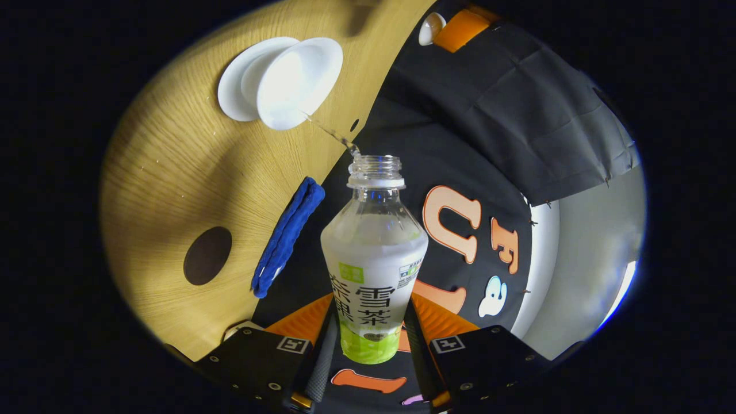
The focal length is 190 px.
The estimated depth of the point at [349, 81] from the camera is 26.8cm.
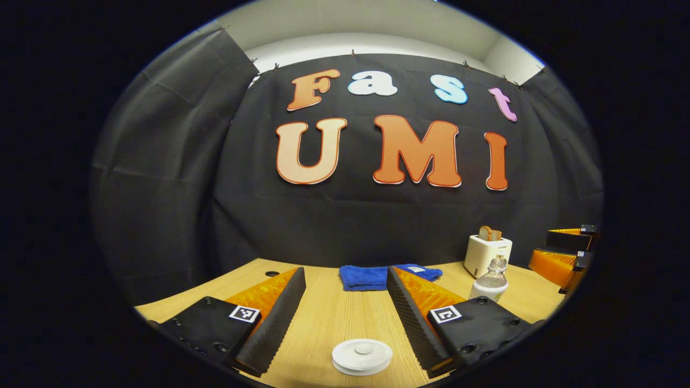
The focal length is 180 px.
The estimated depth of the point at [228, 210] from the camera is 70.1cm.
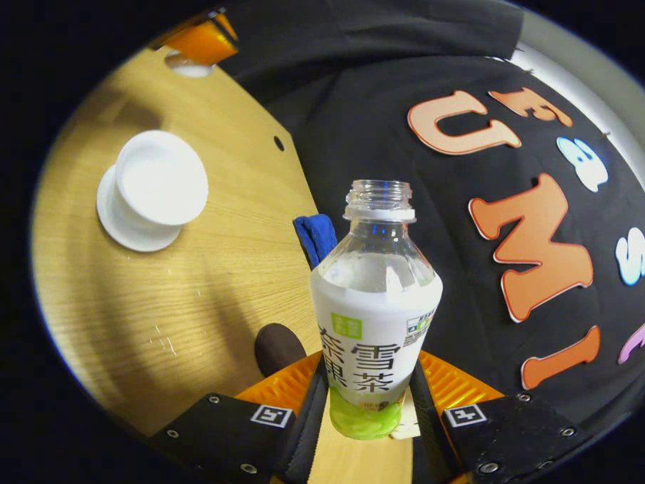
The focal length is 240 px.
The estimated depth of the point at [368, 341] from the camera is 7.3cm.
